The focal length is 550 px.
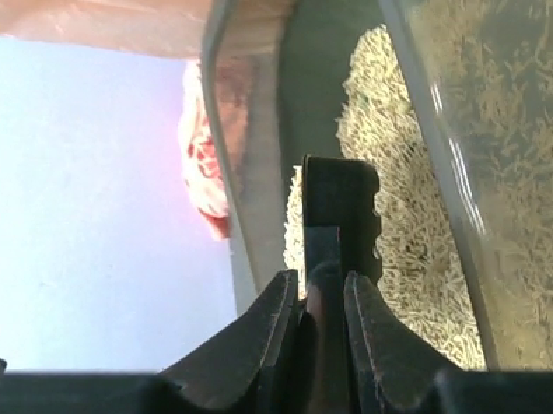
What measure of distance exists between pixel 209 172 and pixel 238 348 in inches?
23.75

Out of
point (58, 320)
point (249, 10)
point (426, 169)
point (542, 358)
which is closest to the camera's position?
point (542, 358)

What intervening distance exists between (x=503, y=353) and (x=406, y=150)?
7.93 inches

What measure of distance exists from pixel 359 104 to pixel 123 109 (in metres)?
0.61

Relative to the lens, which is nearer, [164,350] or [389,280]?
[389,280]

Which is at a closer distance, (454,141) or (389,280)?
(454,141)

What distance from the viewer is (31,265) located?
0.80 metres

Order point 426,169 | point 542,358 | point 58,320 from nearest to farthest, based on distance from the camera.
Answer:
point 542,358 → point 426,169 → point 58,320

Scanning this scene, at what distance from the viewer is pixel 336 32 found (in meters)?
0.32

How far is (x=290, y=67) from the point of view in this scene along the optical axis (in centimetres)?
32.8

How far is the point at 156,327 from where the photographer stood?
2.720 ft

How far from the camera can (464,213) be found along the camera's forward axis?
11.8 cm

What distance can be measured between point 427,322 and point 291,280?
169 millimetres

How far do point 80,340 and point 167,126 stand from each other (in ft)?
1.13

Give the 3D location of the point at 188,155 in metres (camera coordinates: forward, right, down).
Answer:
(0.737, -0.114, -0.067)

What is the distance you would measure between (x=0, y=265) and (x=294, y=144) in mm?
608

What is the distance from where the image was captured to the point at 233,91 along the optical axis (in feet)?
0.99

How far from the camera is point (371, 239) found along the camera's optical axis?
18.3cm

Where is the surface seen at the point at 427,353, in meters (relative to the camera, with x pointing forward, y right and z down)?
(0.087, 0.025, 0.024)

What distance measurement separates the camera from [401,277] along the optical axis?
305 millimetres

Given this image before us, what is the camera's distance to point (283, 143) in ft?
1.11

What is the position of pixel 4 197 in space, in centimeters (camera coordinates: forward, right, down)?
(80.9, -38.0, -1.2)

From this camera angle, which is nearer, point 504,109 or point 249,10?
point 504,109
